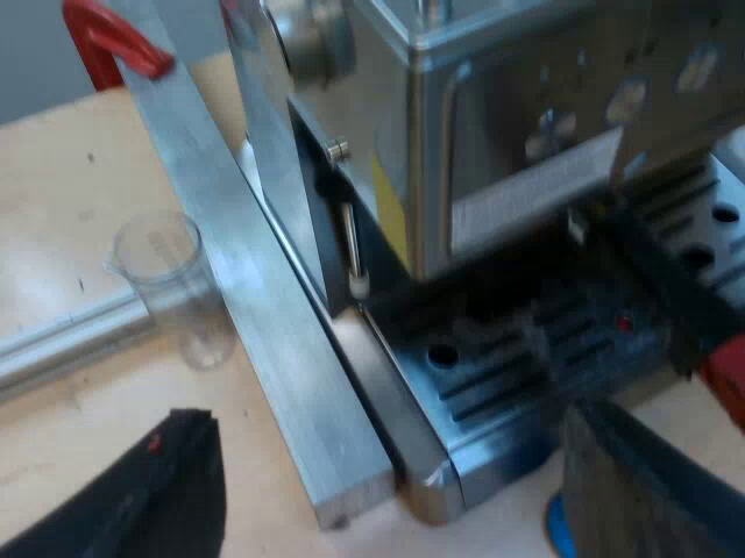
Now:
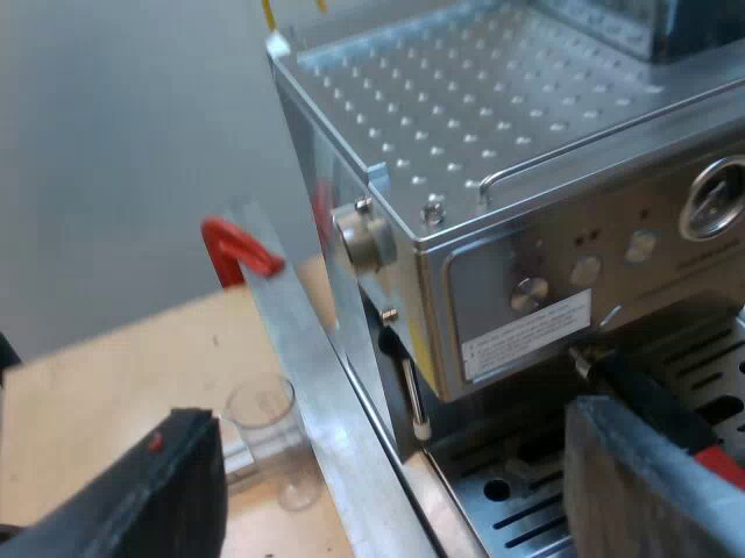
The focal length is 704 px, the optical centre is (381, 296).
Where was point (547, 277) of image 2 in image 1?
[577, 109]
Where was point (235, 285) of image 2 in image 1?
[113, 88]
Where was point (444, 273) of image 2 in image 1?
[446, 101]
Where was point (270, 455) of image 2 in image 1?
[169, 306]
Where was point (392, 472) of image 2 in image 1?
[322, 333]
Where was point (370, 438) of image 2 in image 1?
[295, 291]
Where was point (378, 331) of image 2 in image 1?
[314, 167]
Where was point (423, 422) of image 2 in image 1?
[361, 275]
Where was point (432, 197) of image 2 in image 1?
out of view
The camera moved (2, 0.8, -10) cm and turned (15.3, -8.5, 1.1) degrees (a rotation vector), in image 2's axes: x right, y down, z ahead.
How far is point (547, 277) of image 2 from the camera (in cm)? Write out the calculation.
Match in image 1: (577, 109)
Lens distortion: small
Without the rotation = (577, 109) rotated by (-15.3, 8.5, -1.1) degrees = (684, 292)
Disparity in x = 684 − 547 = 137 px
Pixels from centre = 684 − 381 = 303 px
Depth = (focal length × move right − pixels from centre × move ahead) / disparity = (704 × 2 − 303 × (-10)) / 137 = (1408 − (-3030)) / 137 = 4438 / 137 = 32.4 cm
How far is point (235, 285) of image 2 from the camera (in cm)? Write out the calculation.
Match in image 1: (113, 88)
Lens distortion: small
Without the rotation = (113, 88) rotated by (-15.3, 8.5, -1.1) degrees = (233, 290)
Disparity in y = 290 − 285 = 5 px, too small to triangulate
Depth by eye ≈ 82.5 cm
